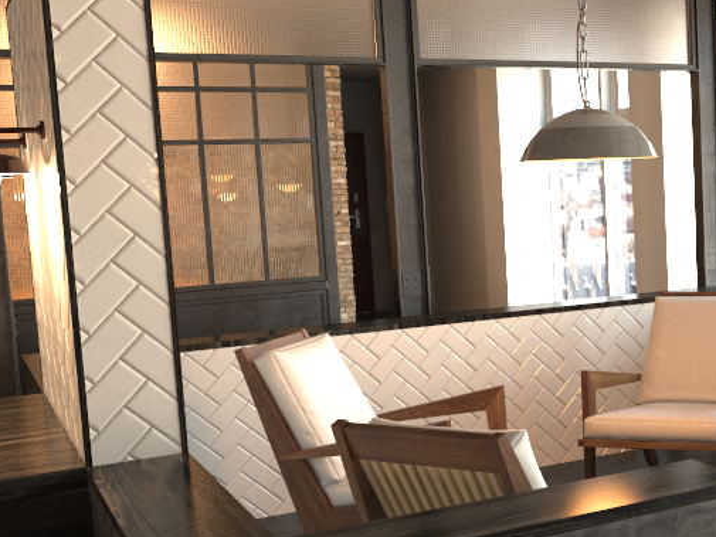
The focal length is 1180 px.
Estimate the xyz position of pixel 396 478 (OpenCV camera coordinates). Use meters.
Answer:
(0.10, 0.54, 3.11)

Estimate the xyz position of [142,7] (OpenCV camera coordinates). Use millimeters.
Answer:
(-500, -640, 3210)

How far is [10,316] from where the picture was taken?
608 cm

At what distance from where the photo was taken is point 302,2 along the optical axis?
6.41 meters

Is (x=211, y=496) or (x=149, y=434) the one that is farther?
(x=149, y=434)

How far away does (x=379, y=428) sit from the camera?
119 inches

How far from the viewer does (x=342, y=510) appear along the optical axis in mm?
4549

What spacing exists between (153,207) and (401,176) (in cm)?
346

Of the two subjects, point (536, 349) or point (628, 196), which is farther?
point (628, 196)

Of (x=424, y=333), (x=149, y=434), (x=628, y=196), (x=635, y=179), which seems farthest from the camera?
(x=628, y=196)

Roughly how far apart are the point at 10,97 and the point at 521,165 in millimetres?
4786

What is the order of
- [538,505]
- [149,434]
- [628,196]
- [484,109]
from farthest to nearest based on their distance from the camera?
1. [484,109]
2. [628,196]
3. [149,434]
4. [538,505]

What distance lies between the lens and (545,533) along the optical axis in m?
2.30

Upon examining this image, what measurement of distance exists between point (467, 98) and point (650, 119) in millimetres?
4196

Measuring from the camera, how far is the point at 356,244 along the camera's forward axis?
46.5 feet

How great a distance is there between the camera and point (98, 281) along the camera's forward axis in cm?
321

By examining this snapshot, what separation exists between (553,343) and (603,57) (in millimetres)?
1893

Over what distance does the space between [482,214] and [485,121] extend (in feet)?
4.48

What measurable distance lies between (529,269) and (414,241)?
428cm

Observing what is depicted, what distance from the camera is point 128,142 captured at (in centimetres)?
321

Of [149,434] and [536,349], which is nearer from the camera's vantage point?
[149,434]

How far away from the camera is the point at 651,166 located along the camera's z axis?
8108mm

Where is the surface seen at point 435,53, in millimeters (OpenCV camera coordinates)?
(425, -1175, 6625)
